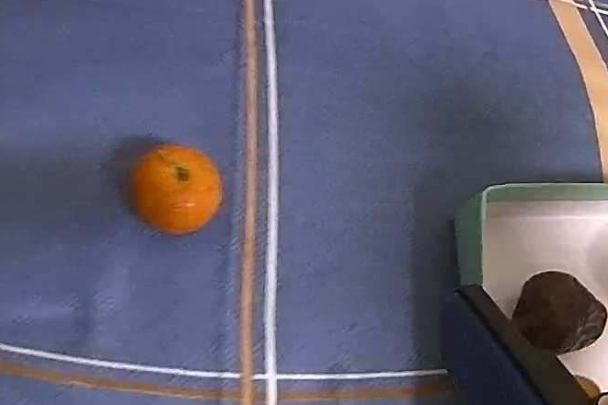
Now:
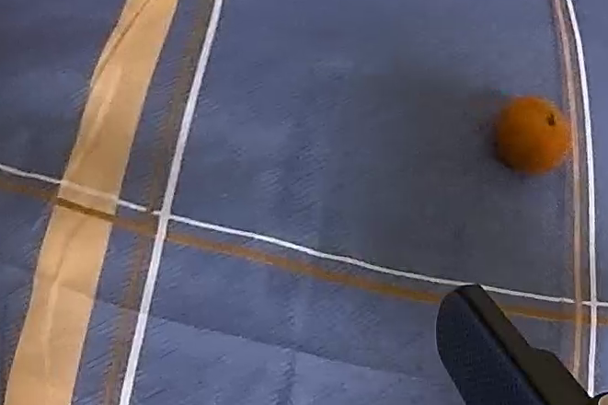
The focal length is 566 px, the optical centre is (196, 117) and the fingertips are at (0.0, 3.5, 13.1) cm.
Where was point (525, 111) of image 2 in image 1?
[151, 165]
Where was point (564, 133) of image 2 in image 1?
[209, 184]
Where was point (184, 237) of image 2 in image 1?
out of view
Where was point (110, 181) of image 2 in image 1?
out of view
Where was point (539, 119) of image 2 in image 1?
[166, 173]
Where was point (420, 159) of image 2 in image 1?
[47, 224]
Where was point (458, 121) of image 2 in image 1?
[95, 177]
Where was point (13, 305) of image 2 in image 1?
out of view
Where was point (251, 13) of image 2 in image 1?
out of view
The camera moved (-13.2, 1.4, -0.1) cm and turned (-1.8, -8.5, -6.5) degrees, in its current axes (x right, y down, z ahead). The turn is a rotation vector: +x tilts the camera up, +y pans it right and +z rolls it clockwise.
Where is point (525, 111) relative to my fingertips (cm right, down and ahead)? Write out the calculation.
Match in image 1: (151, 165)
Lens distortion: too large to triangulate
Depth ≈ 21.9 cm
Right of the camera ≈ 14.5 cm
Down from the camera ≈ -0.3 cm
From the fingertips = (right, down, depth) - fingertips = (14.5, -0.3, 21.9) - (0.0, 3.5, 13.1) = (14.5, -3.8, 8.8) cm
Would closing now pinch that exact spot? no
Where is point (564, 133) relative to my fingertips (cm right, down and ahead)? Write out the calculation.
Match in image 1: (209, 184)
Lens distortion: too large to triangulate
Depth ≈ 21.4 cm
Right of the camera ≈ 16.4 cm
Down from the camera ≈ 0.7 cm
From the fingertips = (right, down, depth) - fingertips = (16.4, 0.7, 21.4) - (0.0, 3.5, 13.1) = (16.4, -2.8, 8.3) cm
Would closing now pinch that exact spot? no
